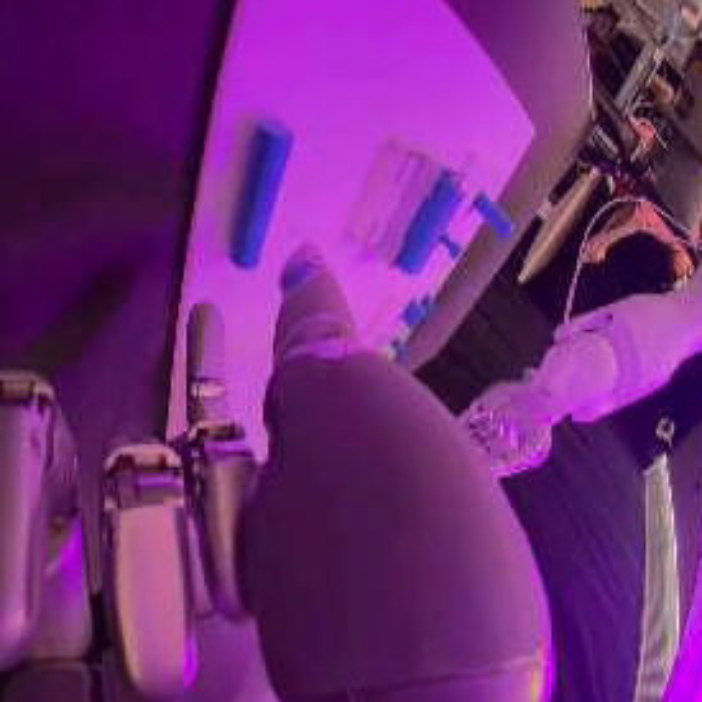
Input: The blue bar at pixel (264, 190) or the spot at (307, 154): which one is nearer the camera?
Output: the blue bar at pixel (264, 190)
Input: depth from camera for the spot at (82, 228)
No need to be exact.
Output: 89 mm
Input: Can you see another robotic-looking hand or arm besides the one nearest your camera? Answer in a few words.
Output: Yes, on the right side.
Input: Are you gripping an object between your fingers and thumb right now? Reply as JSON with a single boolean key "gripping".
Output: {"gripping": false}
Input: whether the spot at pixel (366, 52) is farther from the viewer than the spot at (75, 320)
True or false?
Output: true
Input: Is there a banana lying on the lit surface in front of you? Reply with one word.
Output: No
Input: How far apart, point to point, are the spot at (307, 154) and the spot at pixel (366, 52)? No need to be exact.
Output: 46 mm
